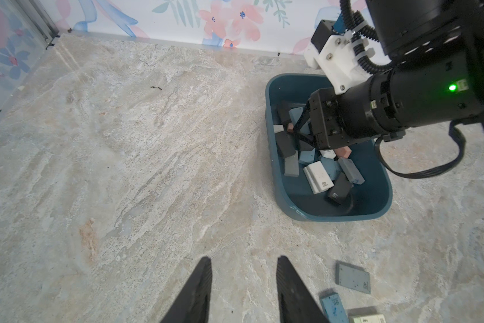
1. Because of the grey eraser at [352, 174], which side of the frame is the risky lane, left or right?
Right.
2. Using top-left origin pixel coordinates, which of the white eraser at [332, 156] or the blue eraser at [332, 304] has the minimum vertical coordinate?
The white eraser.
3. Suppose the photo is turned upside down. Does the blue eraser at [332, 304] end up nearer the bottom than the dark eraser at [284, 144]?
No.
